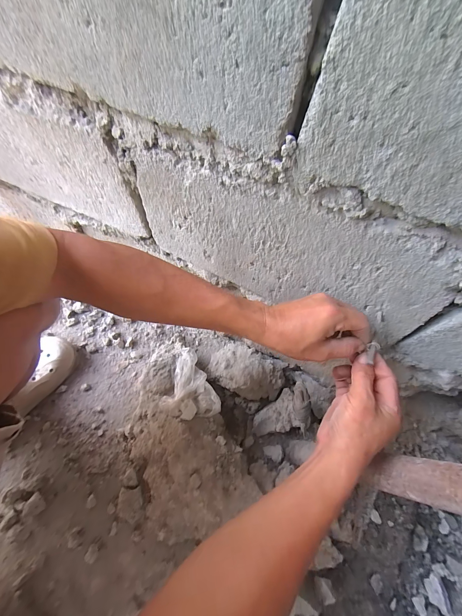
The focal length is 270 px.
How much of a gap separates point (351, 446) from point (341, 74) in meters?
0.316

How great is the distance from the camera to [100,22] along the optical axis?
0.703ft

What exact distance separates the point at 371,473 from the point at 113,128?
0.501 meters

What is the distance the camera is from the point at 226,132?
24.1 cm

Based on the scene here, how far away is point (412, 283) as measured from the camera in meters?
0.285

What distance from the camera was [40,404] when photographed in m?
0.561

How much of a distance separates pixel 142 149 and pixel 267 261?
7.78 inches

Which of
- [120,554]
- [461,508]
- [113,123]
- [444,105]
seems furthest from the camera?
[120,554]

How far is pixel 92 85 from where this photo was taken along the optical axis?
0.266m

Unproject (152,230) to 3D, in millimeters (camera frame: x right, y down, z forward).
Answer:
(-125, -124, 426)

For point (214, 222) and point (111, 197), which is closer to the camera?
point (214, 222)

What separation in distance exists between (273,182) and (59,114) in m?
0.262

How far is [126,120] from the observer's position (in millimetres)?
287

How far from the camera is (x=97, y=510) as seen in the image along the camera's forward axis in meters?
0.487

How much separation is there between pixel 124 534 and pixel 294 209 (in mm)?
598

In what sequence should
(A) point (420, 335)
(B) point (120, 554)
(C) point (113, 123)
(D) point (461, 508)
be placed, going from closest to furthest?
(D) point (461, 508) < (C) point (113, 123) < (A) point (420, 335) < (B) point (120, 554)

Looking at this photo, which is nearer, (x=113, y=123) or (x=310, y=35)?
(x=310, y=35)

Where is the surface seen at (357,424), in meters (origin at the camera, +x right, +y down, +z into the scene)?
(0.132, 0.123, 0.279)

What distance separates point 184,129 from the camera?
0.878 ft

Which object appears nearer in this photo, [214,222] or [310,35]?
[310,35]

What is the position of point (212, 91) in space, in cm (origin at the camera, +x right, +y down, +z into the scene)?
(-1.5, -17.6, 21.7)

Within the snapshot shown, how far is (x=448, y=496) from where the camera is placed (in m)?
0.239

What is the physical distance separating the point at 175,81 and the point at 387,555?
719 millimetres
